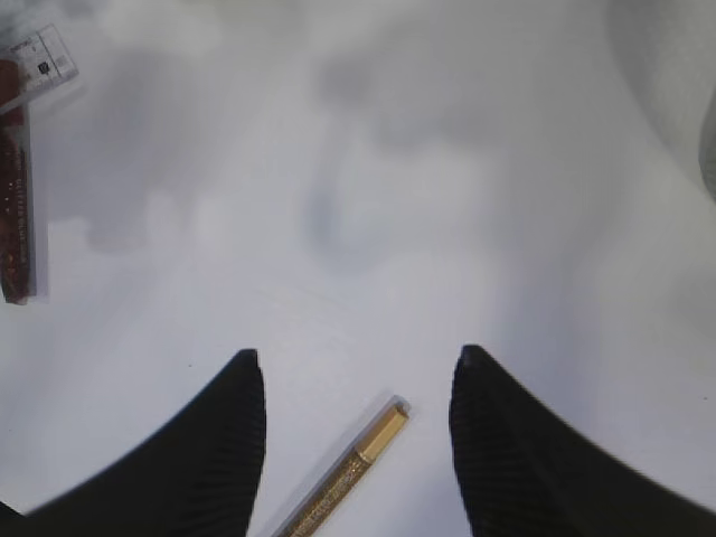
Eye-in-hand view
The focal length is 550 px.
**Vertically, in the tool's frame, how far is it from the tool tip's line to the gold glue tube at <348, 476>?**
In the gripper frame, the gold glue tube at <348, 476>'s up/down displacement from the approach line is 16.7 centimeters down.

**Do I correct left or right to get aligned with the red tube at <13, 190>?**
Relative to the gripper, the red tube at <13, 190> is on the left.

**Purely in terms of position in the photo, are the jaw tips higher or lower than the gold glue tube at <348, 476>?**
The jaw tips are higher in the photo.

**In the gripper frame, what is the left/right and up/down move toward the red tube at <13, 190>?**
In the gripper's own frame, pointing the fingers straight at the red tube at <13, 190> calls for a shift of 18.1 centimeters left and 2.3 centimeters down.

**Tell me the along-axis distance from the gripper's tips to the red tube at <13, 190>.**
To be level with the red tube at <13, 190>, the gripper must still advance 19.1 centimeters.

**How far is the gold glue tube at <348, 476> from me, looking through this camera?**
Seen from the camera, the gold glue tube at <348, 476> lies at a depth of 30.3 centimeters.

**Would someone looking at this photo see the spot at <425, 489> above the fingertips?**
No.

